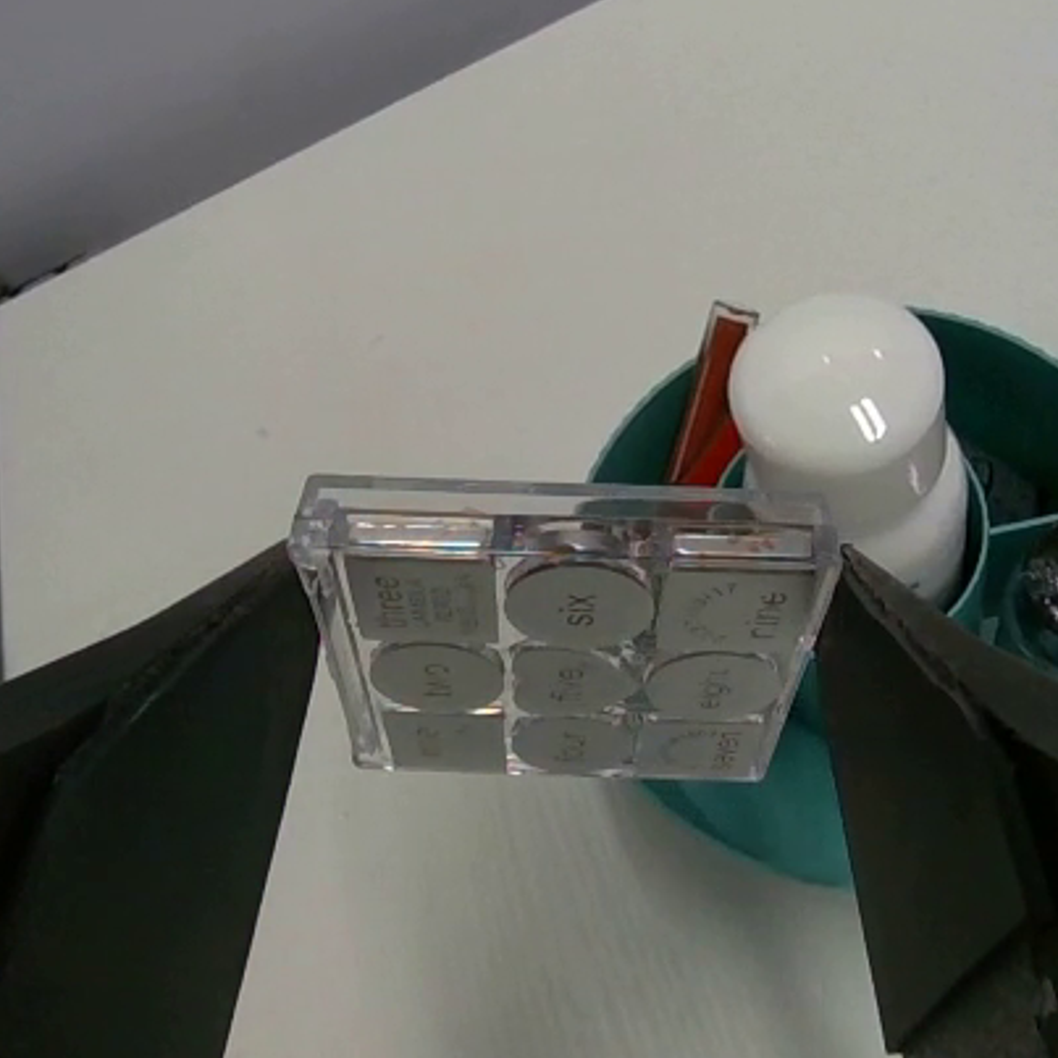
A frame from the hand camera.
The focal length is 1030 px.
### If the image is covered over from the top downward, is the palette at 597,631 hidden before the white bottle at 836,381?
no

### Asked to hand over the right-hand one of the two as seen in the picture, which would you give, the white bottle at 836,381 or the palette?
the white bottle

### Would nudging the white bottle at 836,381 leftward in the camera's view give it more room from the palette?
no

### Looking at a transparency of this image from the side where it reads correctly, is the teal holder at 1017,402 to the left or right?
right

